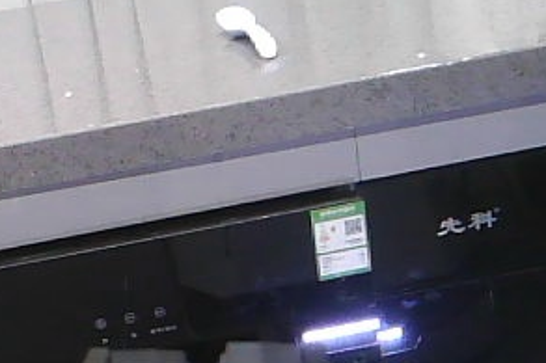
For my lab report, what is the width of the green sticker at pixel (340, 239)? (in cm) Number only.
4.5
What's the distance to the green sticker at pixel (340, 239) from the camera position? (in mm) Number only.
759
